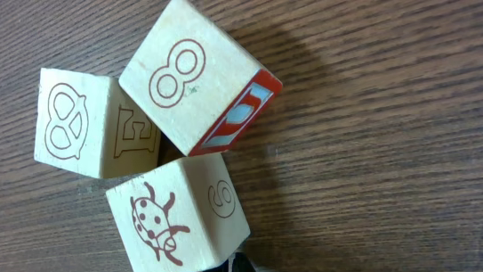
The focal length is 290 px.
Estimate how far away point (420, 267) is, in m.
0.09
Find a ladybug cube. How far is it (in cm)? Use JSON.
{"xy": [181, 223], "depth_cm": 7.7}
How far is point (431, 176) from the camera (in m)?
0.08
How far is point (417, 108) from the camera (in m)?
0.08
